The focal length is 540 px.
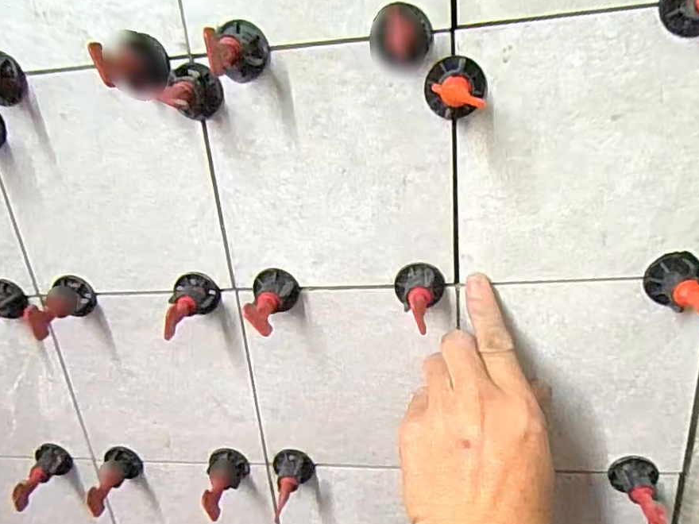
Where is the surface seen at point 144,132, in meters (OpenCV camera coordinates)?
(-0.127, -0.080, 0.332)

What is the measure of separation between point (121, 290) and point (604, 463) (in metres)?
0.36

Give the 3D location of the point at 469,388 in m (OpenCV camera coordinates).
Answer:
(0.067, 0.071, 0.301)

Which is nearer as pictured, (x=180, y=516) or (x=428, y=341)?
(x=428, y=341)

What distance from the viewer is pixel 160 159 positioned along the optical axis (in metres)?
0.34

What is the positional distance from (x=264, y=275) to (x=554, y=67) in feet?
0.69

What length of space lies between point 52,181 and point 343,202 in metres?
0.19

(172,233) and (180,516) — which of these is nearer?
(172,233)

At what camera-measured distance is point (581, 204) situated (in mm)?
317

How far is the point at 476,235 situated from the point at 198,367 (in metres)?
0.22

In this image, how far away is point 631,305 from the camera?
335 mm

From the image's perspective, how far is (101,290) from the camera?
1.251ft

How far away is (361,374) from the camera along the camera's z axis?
38.1 centimetres

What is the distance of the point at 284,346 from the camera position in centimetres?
37.4

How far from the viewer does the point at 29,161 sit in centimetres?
34.9

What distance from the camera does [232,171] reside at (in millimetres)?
336

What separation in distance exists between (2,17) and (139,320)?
0.20 meters

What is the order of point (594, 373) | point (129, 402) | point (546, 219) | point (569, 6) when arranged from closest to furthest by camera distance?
1. point (569, 6)
2. point (546, 219)
3. point (594, 373)
4. point (129, 402)

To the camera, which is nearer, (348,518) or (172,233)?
(172,233)

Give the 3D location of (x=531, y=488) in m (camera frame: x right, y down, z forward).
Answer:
(0.094, 0.118, 0.279)

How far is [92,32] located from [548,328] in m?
0.33

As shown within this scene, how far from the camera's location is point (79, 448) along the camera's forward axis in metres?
0.44

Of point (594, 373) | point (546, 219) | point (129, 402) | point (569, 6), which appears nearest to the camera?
point (569, 6)
